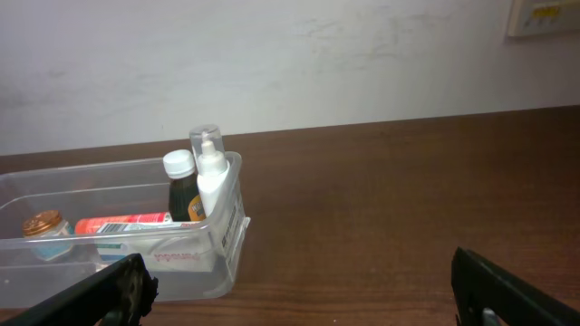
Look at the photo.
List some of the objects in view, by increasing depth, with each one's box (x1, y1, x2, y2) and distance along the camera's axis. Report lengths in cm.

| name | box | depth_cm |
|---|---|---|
| white toothpaste box | [96, 222, 216, 272] | 25.3 |
| clear plastic bin | [0, 152, 250, 308] | 26.0 |
| white pump bottle | [197, 132, 230, 216] | 30.0 |
| dark bottle | [163, 149, 206, 222] | 32.3 |
| small jar | [23, 210, 73, 261] | 35.1 |
| red tube | [75, 212, 172, 235] | 37.1 |

